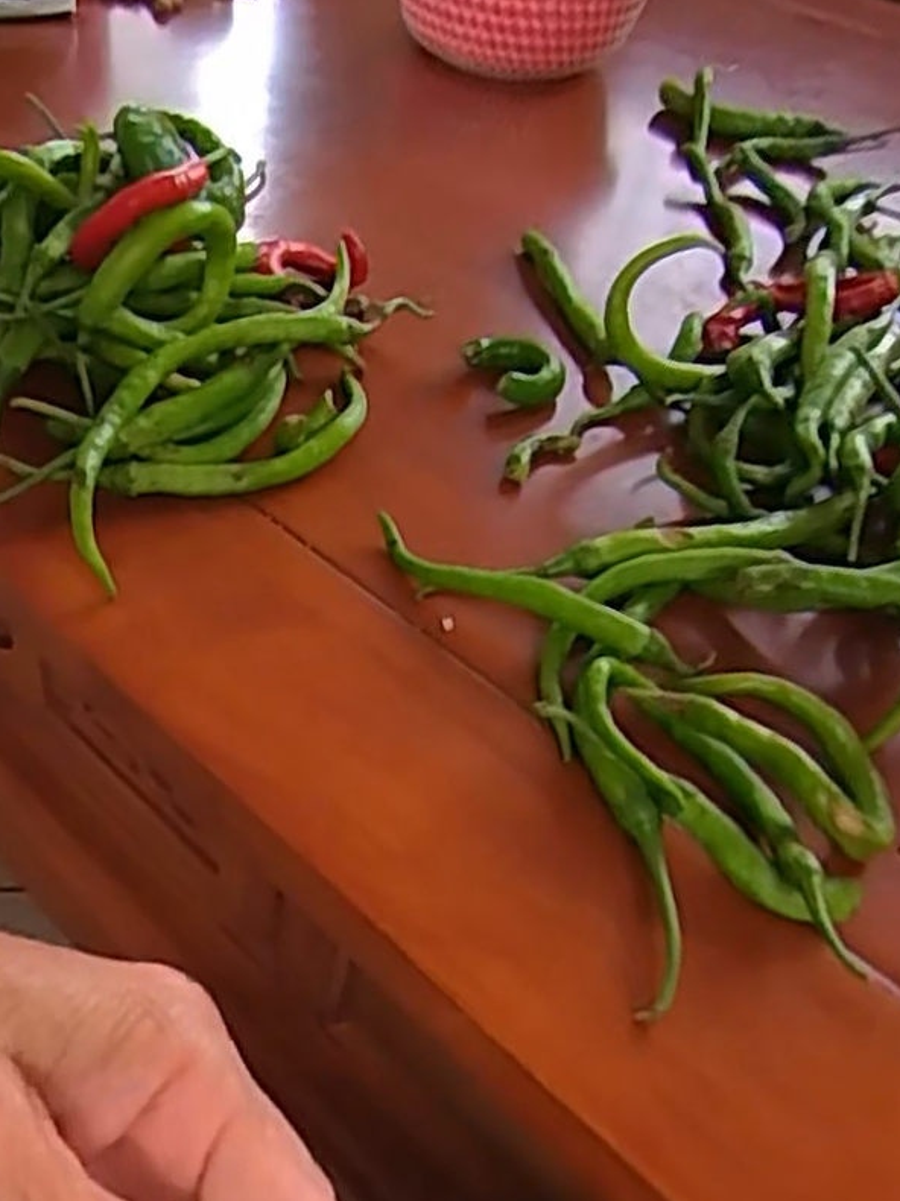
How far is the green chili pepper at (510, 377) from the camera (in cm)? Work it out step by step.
Opposite edges: (467, 367), (565, 367)
True size ~ 4.0 cm
Size in pixels = 565 - 467 = 98 px
Focal length ~ 1110 px
Depth = focal length * true size / size in pixels = 1110 * 4.0 / 98 = 45.3 cm
